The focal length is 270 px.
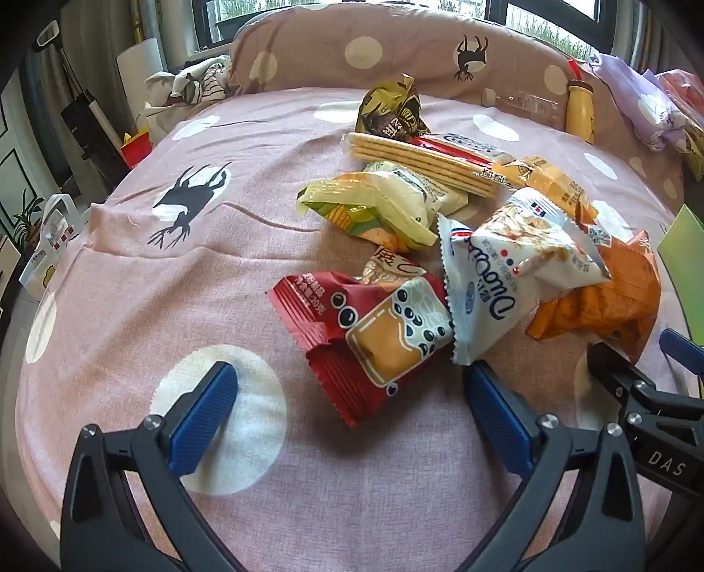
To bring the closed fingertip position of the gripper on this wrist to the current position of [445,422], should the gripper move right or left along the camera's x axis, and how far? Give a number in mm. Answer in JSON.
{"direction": "right", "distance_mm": 37}

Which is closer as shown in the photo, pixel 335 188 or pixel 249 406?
pixel 249 406

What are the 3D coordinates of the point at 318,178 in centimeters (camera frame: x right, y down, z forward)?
(-2.5, -8.2, 18.8)

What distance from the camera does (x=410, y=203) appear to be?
0.115 m

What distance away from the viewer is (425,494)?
0.248 ft

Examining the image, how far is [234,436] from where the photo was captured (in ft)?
0.293

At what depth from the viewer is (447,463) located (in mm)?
83

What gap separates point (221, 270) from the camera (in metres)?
0.137

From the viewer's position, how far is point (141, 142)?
1.741 ft

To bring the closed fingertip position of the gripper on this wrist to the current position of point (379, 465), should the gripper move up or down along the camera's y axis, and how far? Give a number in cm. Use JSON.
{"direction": "down", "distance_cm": 3.1}

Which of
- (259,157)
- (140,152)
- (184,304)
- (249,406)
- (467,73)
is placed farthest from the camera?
(140,152)

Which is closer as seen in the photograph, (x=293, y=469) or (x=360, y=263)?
(x=293, y=469)

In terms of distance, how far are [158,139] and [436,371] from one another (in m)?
0.632

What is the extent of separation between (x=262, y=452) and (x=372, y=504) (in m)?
0.046

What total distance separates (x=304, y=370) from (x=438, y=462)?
6.6cm

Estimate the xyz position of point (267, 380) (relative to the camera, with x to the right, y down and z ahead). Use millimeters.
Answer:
(-36, 39, 105)

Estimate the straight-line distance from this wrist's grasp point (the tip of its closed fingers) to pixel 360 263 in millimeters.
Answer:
49

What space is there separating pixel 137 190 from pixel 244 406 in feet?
0.812

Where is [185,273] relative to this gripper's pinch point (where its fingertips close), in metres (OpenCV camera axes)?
(-0.095, -0.043, 0.003)

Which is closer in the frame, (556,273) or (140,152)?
(556,273)

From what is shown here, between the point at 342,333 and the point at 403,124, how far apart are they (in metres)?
0.185

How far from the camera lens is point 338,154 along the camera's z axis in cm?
20.9

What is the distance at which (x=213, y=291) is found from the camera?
0.427 feet

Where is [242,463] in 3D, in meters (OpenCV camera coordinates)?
(-0.043, 0.069, 0.082)

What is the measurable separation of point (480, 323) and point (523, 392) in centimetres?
4.2

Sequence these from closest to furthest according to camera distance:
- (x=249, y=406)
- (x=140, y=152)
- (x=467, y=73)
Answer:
(x=249, y=406), (x=467, y=73), (x=140, y=152)

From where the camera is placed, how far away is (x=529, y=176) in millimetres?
143
